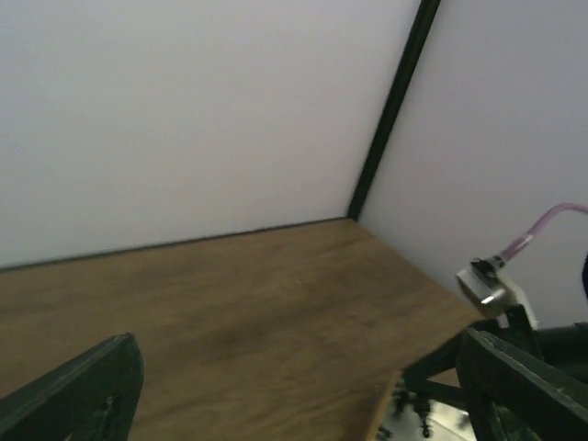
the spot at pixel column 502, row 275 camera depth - 30.4 cm
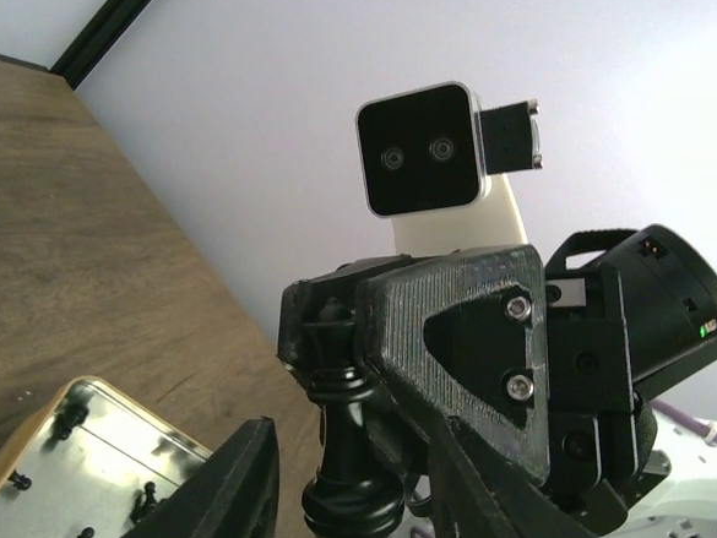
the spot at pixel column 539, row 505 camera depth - 5.9 cm
